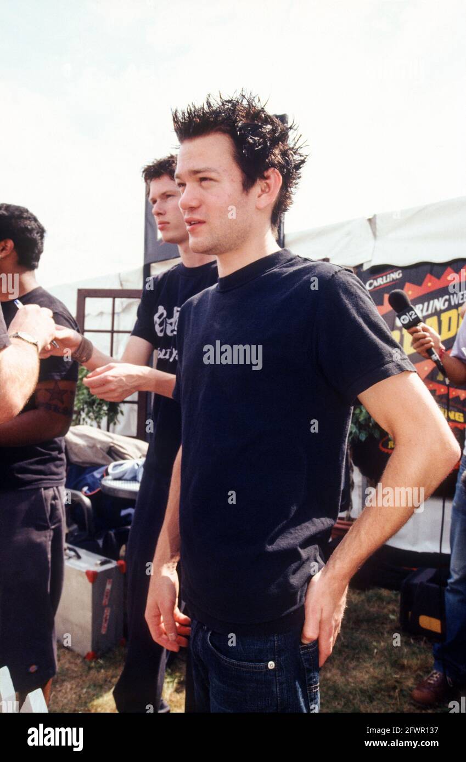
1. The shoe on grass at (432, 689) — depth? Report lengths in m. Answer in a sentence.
I'd estimate 1.83 m.
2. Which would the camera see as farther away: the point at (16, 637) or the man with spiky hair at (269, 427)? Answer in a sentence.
The point at (16, 637) is more distant.
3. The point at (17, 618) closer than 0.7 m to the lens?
No
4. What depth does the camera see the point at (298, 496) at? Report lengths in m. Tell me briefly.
Close to 0.97 m.
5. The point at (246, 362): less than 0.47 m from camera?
No
